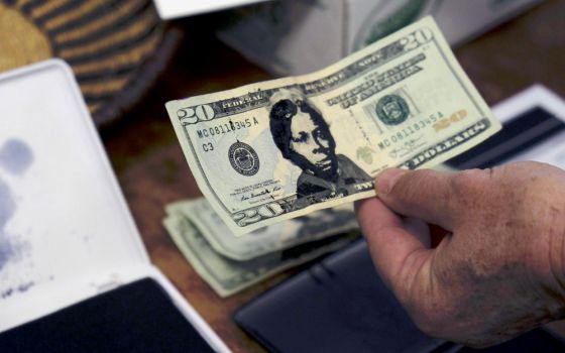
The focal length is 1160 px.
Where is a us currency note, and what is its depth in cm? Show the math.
Position in the image: (330, 129)
Endpoints: (191, 168), (472, 87)
Size in the image = sqrt((472 - 191)^2 + (168 - 87)^2) = 292 px
Real size ≈ 14.3 cm
Depth = focal length * real size / size in the image = 1160 * 14.3 / 292 = 56.8 cm
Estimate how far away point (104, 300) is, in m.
0.55
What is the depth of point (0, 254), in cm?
56.6
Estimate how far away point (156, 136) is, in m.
0.70
